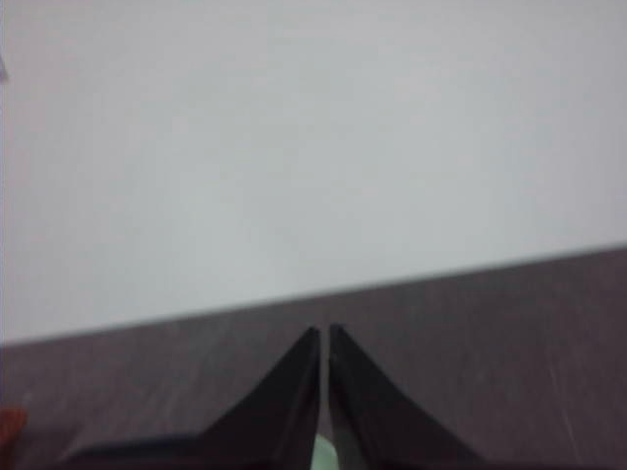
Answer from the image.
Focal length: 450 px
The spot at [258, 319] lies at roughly 0.75 m from the camera.
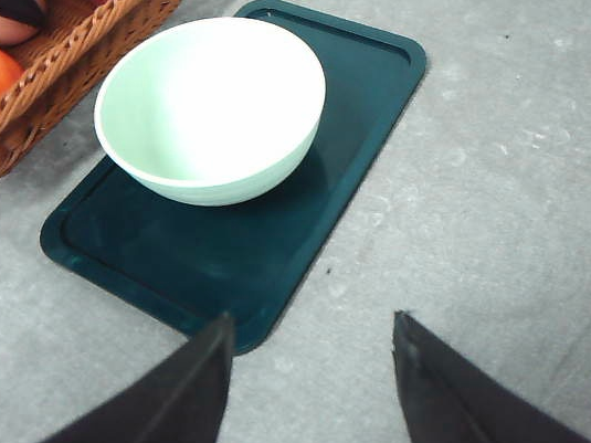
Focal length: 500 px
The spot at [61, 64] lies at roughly 0.32 m from the camera.
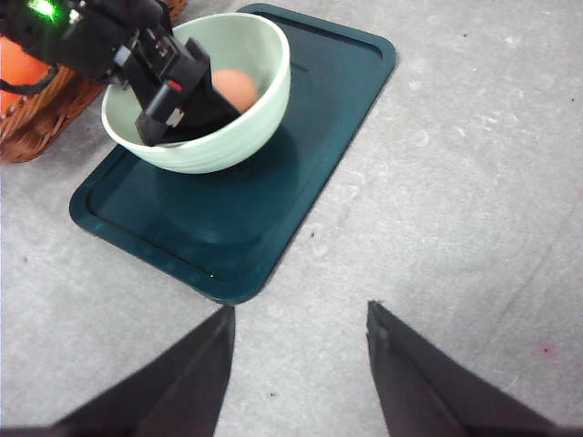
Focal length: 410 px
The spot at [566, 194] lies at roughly 0.29 m from the camera.
